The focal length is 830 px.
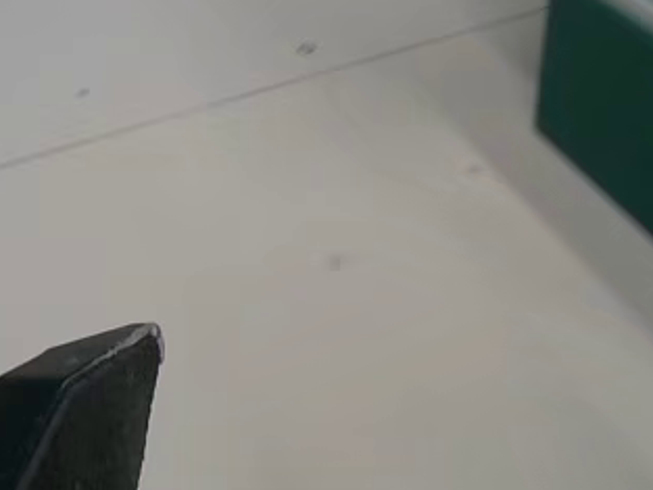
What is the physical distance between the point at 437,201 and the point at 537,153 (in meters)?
0.041

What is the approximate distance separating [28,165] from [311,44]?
119 millimetres

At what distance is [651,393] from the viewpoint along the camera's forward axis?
0.669ft

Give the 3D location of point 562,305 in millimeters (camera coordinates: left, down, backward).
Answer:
(-66, 17, -229)

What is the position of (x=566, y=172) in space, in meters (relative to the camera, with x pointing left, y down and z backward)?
(-0.078, -0.024, -0.268)

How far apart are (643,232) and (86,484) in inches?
8.00

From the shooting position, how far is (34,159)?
30.4cm

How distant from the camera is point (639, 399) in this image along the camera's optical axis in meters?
0.203

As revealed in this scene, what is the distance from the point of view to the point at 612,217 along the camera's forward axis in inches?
9.84

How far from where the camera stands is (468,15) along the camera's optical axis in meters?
0.345

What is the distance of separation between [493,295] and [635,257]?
0.144 ft

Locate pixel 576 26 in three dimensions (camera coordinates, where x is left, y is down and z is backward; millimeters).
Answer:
(-74, -64, -242)

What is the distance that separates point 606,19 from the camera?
22.8cm

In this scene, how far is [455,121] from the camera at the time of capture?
0.963ft

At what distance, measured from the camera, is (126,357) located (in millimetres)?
90

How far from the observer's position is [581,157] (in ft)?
0.851
